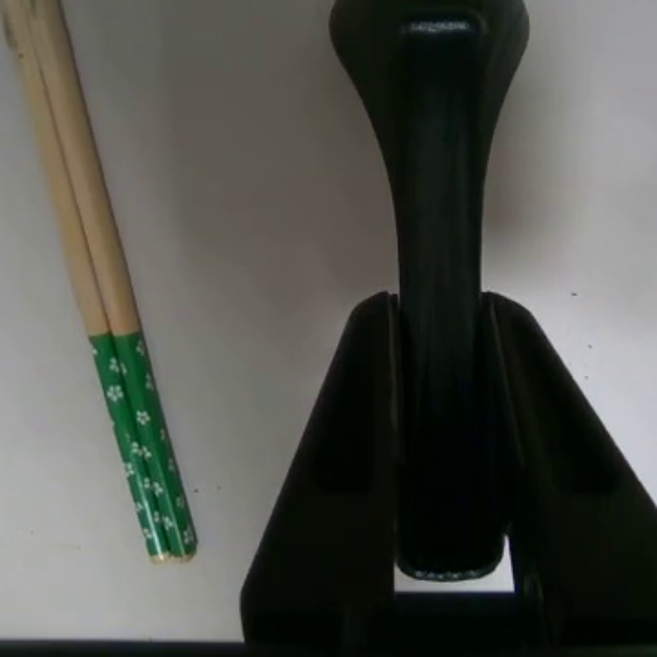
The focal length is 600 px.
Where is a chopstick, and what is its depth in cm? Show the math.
Location: (145, 411)
Edges: (73, 285), (126, 272)
Apparent size = sqrt((126 - 73)^2 + (285 - 272)^2) = 55 px
Actual size ≈ 1.5 cm
Depth = focal length * actual size / apparent size = 600 * 1.5 / 55 = 16.4 cm
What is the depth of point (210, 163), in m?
0.16
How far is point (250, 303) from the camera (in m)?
0.17
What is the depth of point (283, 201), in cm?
16.3
